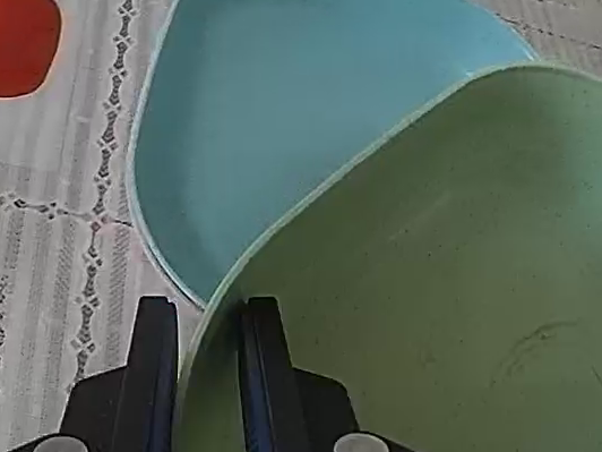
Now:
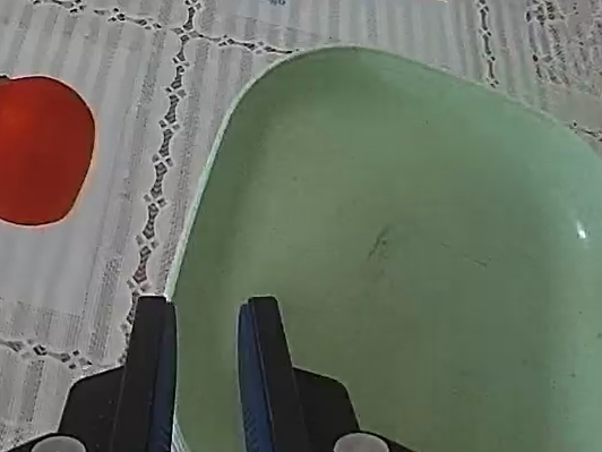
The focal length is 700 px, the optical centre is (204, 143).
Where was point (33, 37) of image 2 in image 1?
out of view
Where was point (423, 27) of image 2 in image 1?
out of view
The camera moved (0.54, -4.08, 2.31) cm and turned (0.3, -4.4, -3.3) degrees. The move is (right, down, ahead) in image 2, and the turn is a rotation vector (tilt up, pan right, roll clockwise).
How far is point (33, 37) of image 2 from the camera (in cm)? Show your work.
In image 1: out of view, so can't triangulate
Estimated depth ~ 23.3 cm
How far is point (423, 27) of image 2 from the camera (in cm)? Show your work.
In image 1: out of view, so can't triangulate
Estimated depth ~ 27.0 cm
